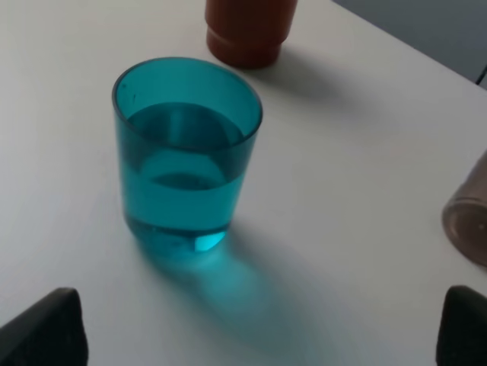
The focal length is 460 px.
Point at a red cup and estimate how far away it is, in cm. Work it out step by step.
Pixel: (247, 30)
Edge pixels: (207, 34), (288, 34)
Apparent size = 288 - 207 = 81 px
Actual size ~ 7.0 cm
Distance from the camera = focal length * actual size / apparent size = 460 * 7.0 / 81 = 39.8 cm
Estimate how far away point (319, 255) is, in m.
0.29
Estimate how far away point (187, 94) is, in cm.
25.3
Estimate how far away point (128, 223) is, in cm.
27.1
